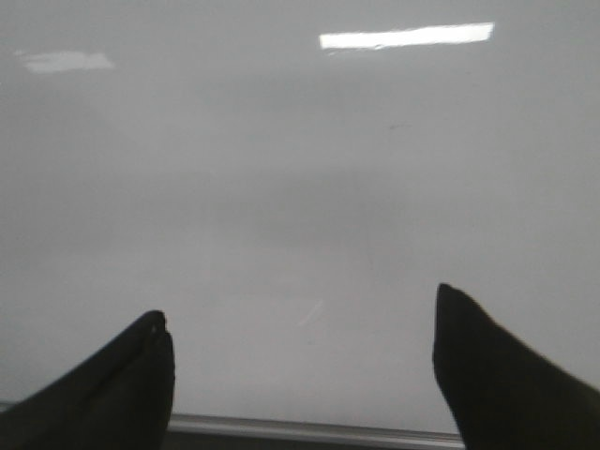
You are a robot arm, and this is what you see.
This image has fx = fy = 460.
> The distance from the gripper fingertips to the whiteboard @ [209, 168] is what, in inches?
8.9
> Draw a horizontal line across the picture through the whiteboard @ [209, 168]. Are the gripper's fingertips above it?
no
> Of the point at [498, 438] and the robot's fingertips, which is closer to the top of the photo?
the robot's fingertips
